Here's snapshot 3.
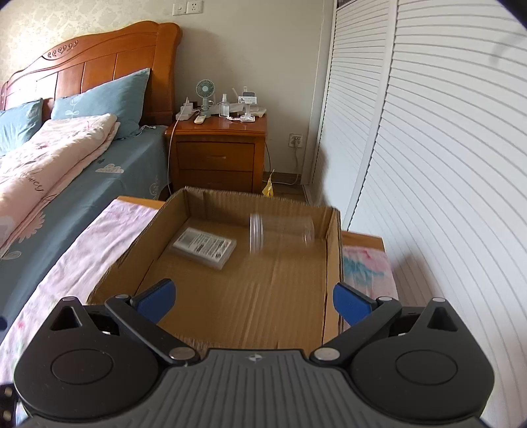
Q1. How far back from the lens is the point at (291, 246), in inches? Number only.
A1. 14.8

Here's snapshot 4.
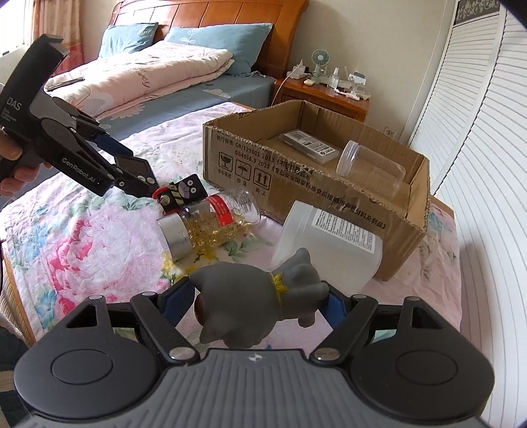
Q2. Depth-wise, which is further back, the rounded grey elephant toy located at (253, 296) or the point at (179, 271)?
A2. point at (179, 271)

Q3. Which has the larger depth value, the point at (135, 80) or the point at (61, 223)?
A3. point at (135, 80)

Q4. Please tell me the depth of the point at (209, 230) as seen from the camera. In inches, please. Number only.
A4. 8.3

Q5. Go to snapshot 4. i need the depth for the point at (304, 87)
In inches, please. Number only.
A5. 40.6

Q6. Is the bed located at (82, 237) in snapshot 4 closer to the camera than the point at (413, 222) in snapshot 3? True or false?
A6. true

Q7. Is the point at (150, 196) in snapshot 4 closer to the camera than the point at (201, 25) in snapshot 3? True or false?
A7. true

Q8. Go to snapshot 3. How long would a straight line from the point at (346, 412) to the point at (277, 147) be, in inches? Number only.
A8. 61.2

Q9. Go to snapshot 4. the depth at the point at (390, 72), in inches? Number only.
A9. 41.8

